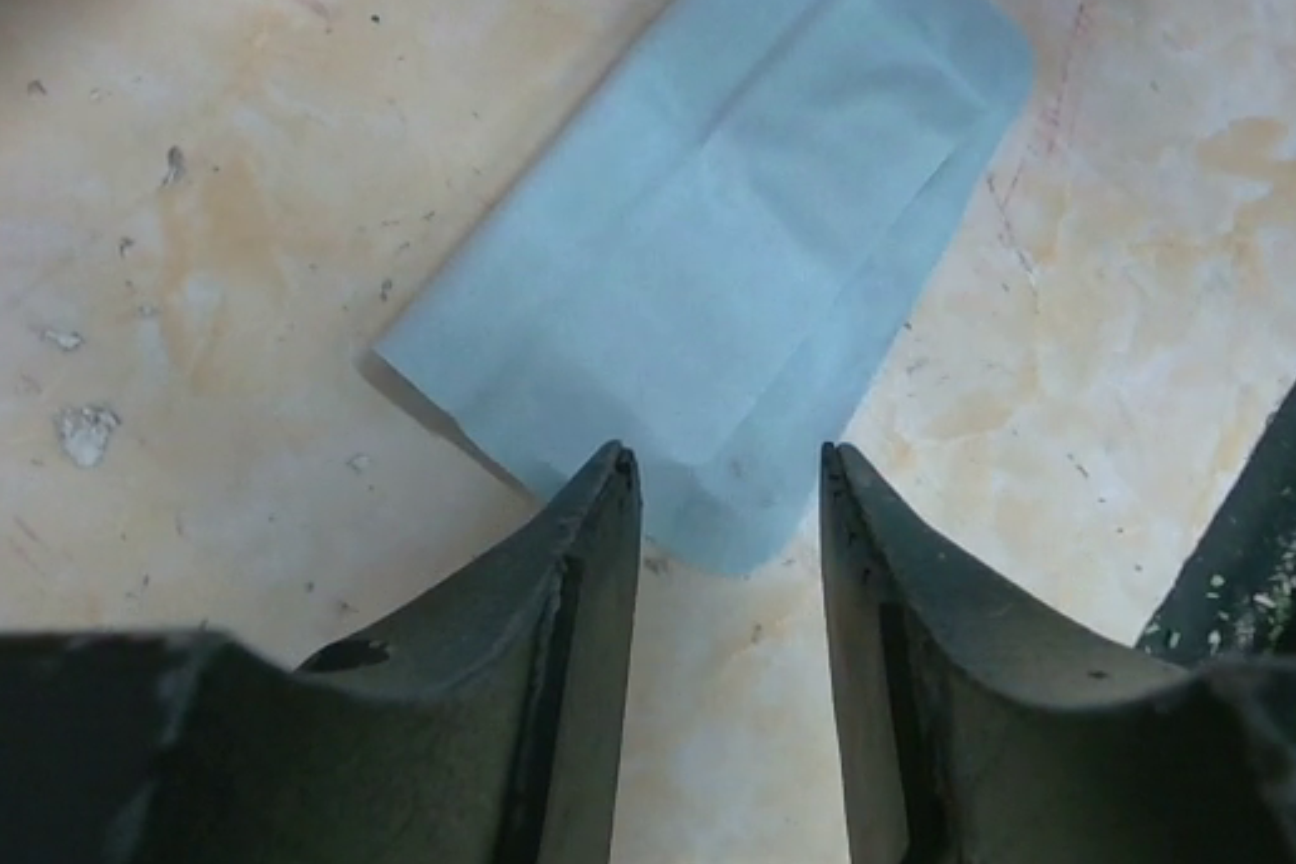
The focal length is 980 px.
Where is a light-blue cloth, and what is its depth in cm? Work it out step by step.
Location: (696, 280)
Endpoints: (593, 93), (887, 344)
Size in the image = √((887 − 593)² + (344 − 93)²) = 387 px
Actual size ≈ 7.2 cm
Depth = focal length × actual size ÷ size in the image = 980 × 7.2 ÷ 387 = 18.2 cm
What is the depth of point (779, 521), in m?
0.176
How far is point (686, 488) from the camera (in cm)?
17.1
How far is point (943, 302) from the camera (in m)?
0.196
